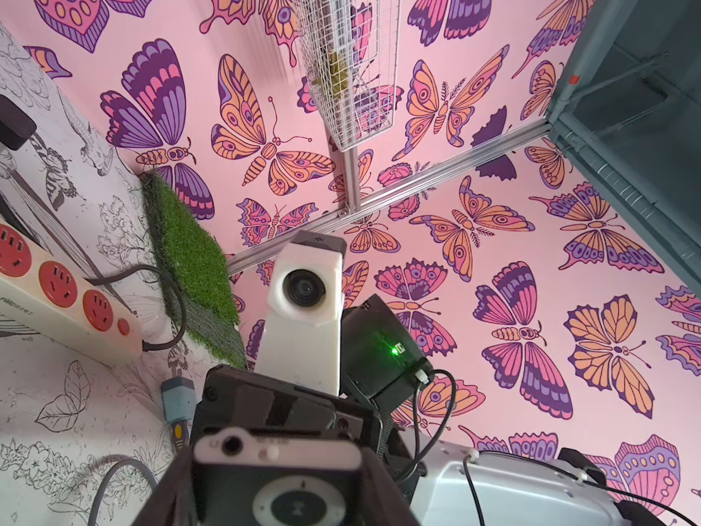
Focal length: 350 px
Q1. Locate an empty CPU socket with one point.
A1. There isn't an empty CPU socket in this view.

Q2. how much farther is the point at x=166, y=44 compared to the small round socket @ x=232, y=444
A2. 37.7cm

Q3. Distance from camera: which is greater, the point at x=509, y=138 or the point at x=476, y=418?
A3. the point at x=509, y=138

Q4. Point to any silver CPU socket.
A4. I can't tell, because I don't see any silver CPU socket.

